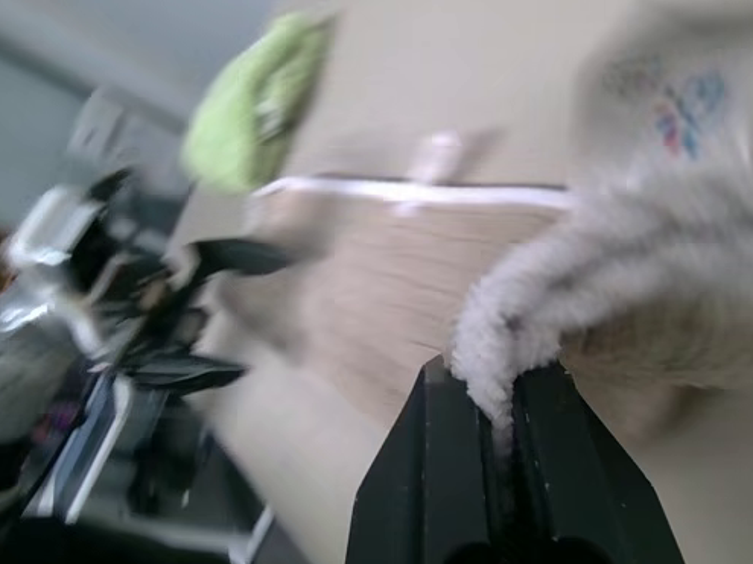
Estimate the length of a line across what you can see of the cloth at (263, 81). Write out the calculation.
Physical size ≈ 16.9 cm
Opposite edges: (216, 189), (294, 13)
Size in pixels = √((294 − 216)² + (189 − 13)²) = 193 px
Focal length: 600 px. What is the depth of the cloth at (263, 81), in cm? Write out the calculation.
Distance = focal length × physical size / size in pixels = 600 × 16.9 / 193 = 52.5 cm
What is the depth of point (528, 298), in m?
0.080
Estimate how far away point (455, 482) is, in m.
0.065
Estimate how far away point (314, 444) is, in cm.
31.5
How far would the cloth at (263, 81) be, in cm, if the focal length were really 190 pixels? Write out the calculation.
Distance = focal length × physical size / size in pixels = 190 × 16.9 / 193 = 16.6 cm
